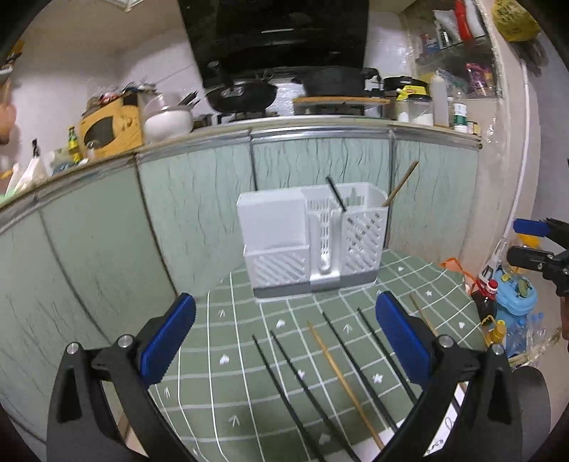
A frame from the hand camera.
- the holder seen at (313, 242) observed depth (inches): 13.6
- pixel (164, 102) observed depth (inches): 22.9
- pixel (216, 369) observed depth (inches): 10.3
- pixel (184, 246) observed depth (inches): 31.6
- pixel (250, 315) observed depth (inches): 14.1
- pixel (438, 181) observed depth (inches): 24.8
